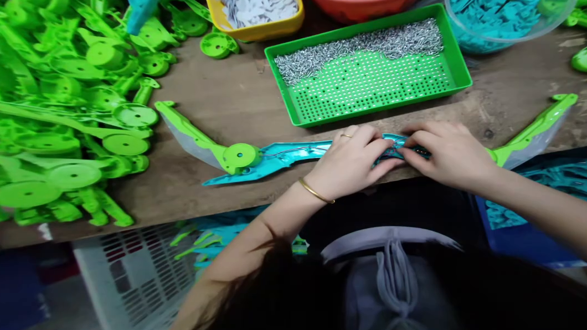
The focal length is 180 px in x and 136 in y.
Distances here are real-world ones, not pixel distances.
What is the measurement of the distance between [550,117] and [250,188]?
458mm

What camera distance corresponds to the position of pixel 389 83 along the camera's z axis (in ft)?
0.713

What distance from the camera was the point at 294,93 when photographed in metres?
0.271

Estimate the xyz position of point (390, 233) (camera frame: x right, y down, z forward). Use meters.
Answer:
(0.162, 0.156, 0.283)

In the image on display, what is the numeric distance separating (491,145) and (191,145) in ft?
1.457

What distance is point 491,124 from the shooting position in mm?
180

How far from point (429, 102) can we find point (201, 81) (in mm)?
361

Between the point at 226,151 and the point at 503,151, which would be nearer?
the point at 503,151

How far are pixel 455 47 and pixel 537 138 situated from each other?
192 millimetres

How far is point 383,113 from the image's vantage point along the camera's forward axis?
233mm

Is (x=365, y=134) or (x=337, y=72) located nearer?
(x=365, y=134)

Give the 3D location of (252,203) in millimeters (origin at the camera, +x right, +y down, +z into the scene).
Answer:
(-59, 80, 330)

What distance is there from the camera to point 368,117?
24.2 centimetres

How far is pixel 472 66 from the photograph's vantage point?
17.4 centimetres

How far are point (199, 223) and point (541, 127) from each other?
3.775ft

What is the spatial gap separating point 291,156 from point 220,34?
0.263 m

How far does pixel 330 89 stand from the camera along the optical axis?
0.817 feet

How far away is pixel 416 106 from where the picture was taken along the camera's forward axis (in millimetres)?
215

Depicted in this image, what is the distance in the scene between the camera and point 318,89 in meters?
0.256

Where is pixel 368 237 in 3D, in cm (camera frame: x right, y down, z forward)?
(12.8, 16.9, 30.2)
